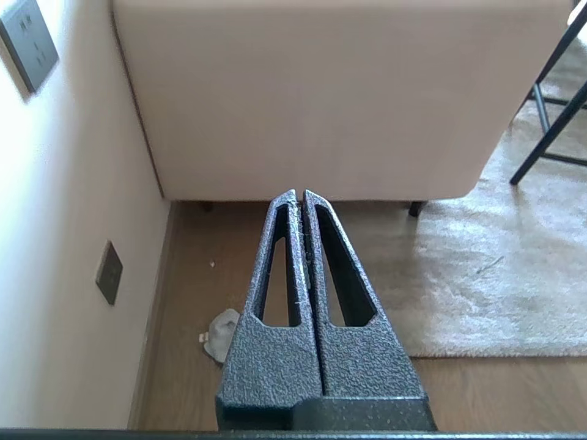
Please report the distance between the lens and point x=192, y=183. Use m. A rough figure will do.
Roughly 1.01 m from the viewpoint.
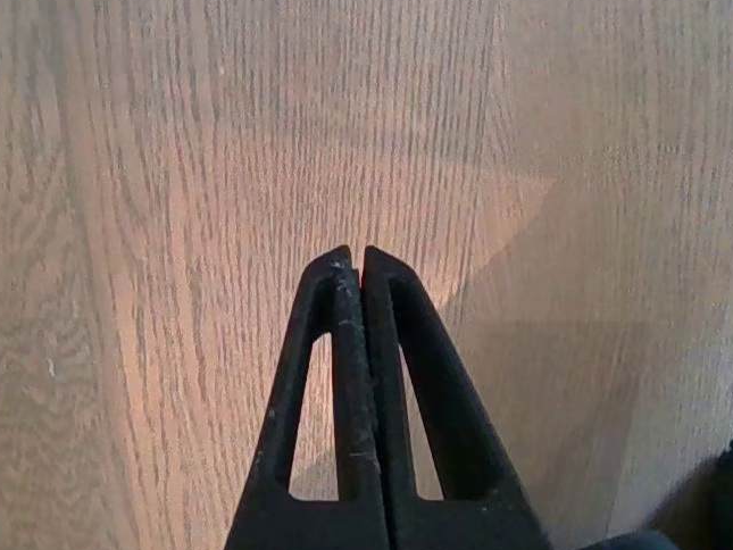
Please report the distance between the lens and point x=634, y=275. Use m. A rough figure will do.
Roughly 0.50 m from the viewpoint.
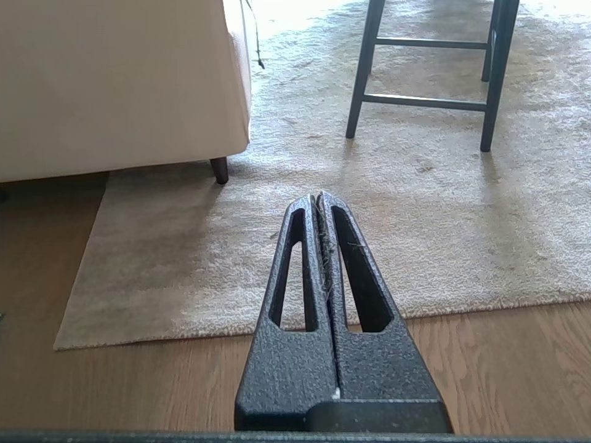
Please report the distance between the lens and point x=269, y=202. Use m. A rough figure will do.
Roughly 1.01 m from the viewpoint.
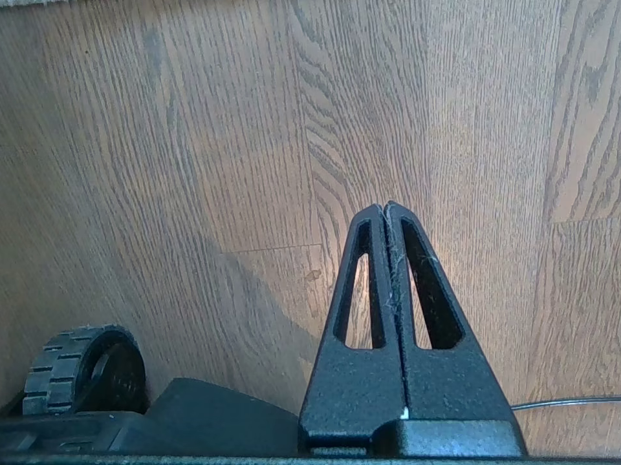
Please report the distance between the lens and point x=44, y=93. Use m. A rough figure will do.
Roughly 0.44 m from the viewpoint.
